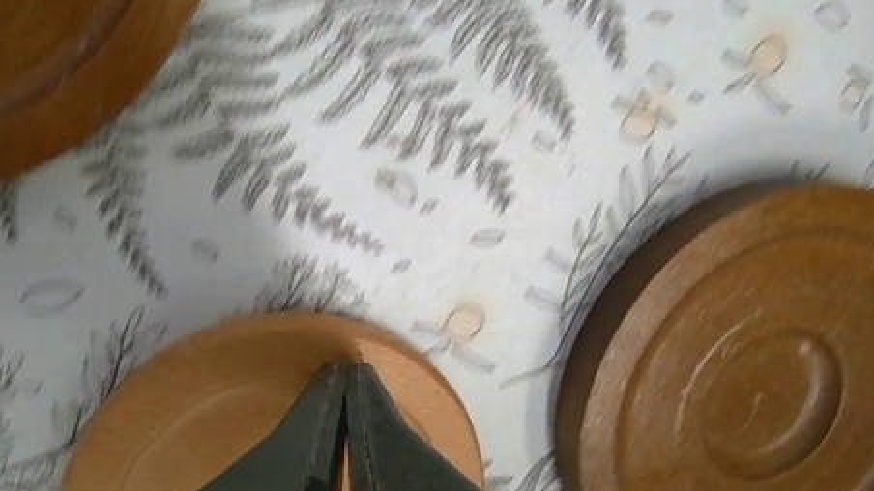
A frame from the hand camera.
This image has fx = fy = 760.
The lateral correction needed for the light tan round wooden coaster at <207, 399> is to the left.
